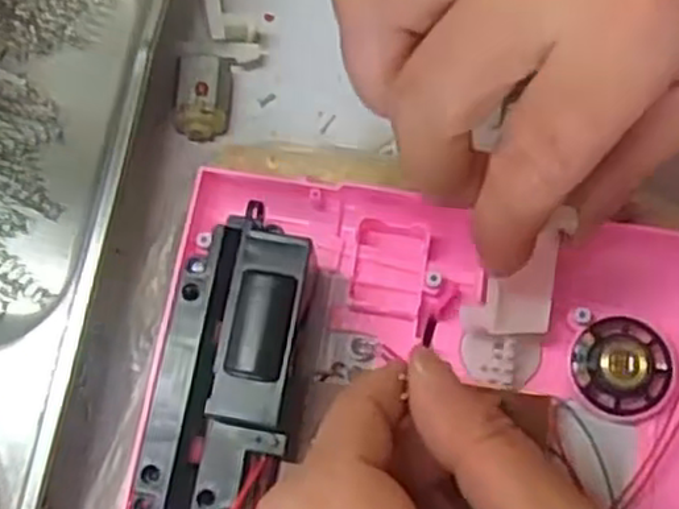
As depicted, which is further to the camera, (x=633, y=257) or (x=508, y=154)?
(x=633, y=257)

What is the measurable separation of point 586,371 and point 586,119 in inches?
3.72

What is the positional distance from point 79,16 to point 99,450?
0.154 meters

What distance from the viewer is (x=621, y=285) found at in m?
0.264

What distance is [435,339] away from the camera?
263 mm

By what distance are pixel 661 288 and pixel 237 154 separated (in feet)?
0.446

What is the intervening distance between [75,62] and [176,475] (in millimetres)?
159

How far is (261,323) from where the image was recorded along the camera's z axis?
0.226m

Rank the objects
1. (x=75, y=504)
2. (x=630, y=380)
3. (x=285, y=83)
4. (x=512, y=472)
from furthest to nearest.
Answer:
(x=285, y=83)
(x=75, y=504)
(x=630, y=380)
(x=512, y=472)

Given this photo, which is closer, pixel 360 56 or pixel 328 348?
pixel 360 56

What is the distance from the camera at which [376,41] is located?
198 millimetres

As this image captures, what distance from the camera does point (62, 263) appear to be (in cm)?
29.4

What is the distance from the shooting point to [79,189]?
0.301 meters

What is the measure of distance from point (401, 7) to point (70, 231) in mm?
155

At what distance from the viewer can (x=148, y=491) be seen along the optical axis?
0.232 m

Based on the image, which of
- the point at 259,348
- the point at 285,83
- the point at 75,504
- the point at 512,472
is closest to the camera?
the point at 512,472

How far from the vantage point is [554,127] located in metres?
0.186

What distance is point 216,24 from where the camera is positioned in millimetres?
307

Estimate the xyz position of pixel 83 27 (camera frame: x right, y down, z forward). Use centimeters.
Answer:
(-9.3, -8.3, 31.6)

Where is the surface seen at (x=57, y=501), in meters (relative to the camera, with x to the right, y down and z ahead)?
(-0.091, 0.080, 0.283)

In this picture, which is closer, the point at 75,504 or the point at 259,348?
the point at 259,348

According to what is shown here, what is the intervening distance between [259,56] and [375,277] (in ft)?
0.332

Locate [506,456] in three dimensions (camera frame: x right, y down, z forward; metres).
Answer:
(0.038, 0.045, 0.195)
